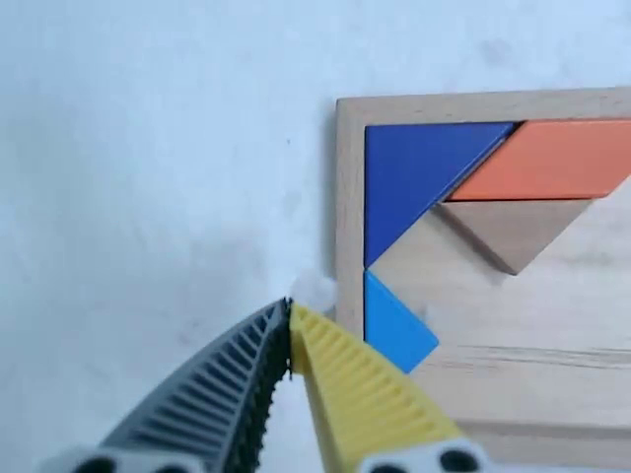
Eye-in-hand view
measured depth of pixel (573, 172) (m) ... 0.141
pixel (183, 164) distance from lens (m) ... 0.165
distance from camera to pixel (340, 426) (m) ... 0.082
depth to pixel (547, 433) (m) ... 0.148
